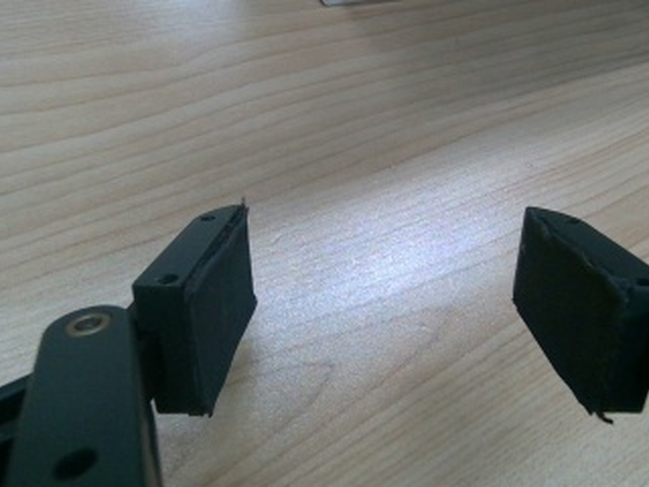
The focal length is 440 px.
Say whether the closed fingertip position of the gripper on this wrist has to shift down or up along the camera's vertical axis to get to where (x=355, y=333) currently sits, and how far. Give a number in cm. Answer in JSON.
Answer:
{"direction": "down", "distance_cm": 2.4}

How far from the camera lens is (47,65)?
15.8 centimetres

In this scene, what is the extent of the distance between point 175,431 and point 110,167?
0.270 feet

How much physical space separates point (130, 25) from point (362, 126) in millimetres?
97

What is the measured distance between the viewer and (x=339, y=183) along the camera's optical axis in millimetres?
150

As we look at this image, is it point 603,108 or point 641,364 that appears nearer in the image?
point 641,364

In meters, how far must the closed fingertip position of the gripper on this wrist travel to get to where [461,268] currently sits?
0.04

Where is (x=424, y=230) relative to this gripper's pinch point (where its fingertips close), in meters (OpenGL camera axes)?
(0.015, 0.006, -0.035)

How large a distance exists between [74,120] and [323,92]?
85 millimetres

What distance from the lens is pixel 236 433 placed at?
11.0cm

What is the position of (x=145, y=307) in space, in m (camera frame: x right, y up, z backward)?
(-0.029, -0.010, -0.073)

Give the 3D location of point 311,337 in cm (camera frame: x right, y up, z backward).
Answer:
(-0.3, -2.6, -12.4)

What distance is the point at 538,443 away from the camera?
0.12 m

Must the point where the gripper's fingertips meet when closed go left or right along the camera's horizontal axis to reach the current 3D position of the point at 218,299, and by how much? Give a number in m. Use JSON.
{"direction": "left", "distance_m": 0.038}

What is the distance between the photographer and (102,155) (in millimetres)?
144

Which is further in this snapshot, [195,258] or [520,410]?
[520,410]

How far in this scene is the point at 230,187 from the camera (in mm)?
144

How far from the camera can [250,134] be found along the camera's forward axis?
15.5cm

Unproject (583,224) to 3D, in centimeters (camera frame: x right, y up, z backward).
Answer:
(5.4, 0.4, -8.8)

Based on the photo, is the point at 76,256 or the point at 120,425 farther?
the point at 76,256

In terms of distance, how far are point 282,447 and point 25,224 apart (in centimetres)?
9.5

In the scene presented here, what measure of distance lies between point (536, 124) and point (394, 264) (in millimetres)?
95

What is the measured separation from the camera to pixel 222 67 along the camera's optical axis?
168mm

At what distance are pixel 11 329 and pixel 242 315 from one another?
6.3cm

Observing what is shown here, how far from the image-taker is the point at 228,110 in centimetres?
15.9

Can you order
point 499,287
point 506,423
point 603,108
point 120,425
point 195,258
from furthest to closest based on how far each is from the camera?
point 603,108 → point 499,287 → point 506,423 → point 195,258 → point 120,425

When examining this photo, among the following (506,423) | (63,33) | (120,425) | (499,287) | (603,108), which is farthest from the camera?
(603,108)
